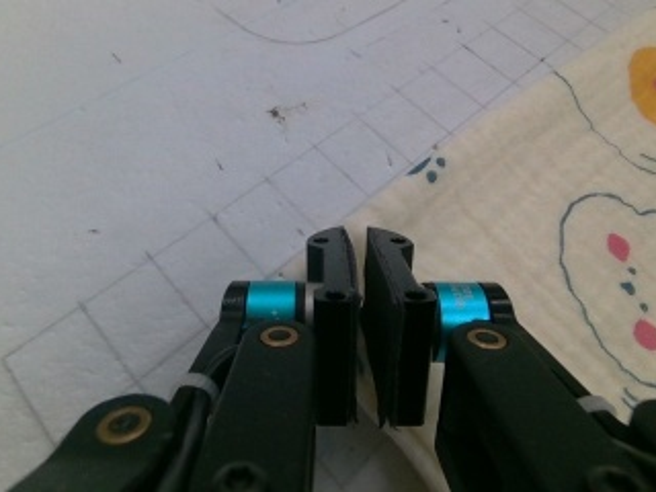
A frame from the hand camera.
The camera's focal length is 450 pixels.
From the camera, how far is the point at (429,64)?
16.5 cm
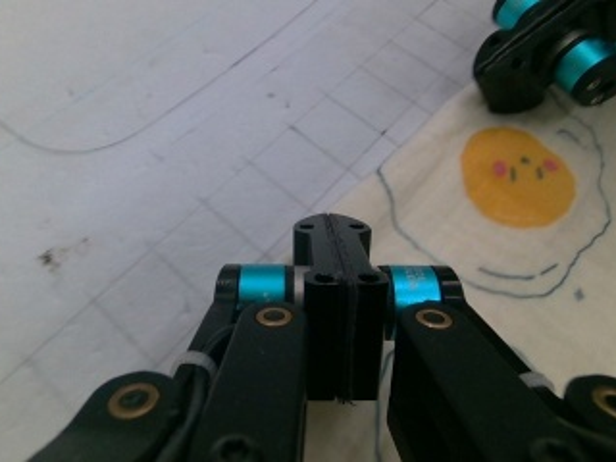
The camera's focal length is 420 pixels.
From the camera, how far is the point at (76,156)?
12.4 cm
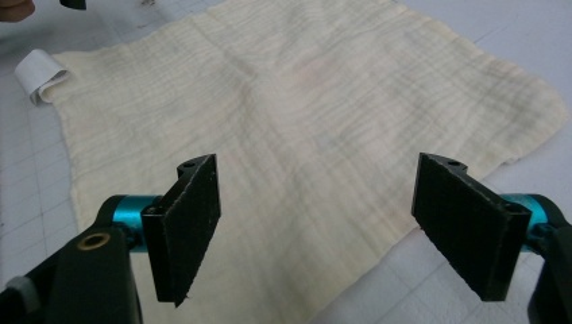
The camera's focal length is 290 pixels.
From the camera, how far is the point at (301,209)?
15.6 cm
